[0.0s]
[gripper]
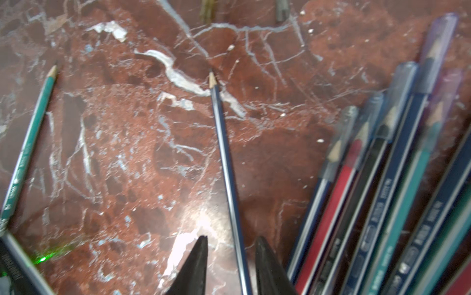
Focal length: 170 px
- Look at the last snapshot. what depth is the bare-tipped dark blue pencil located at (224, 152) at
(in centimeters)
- around 12.7 cm
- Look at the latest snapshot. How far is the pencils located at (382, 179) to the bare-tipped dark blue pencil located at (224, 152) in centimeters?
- around 10.1 cm
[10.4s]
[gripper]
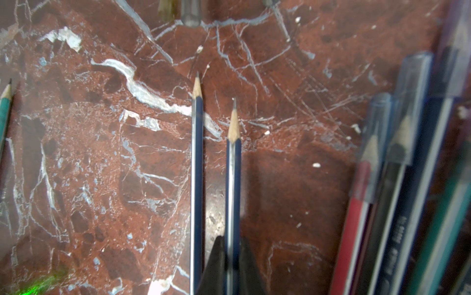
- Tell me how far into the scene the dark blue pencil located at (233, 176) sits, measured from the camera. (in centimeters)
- around 8.9 cm
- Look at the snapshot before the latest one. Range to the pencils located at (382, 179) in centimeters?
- around 9.9 cm
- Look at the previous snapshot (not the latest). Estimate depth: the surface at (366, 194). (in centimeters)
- around 10.0 cm
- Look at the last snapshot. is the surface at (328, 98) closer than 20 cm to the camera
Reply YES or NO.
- YES
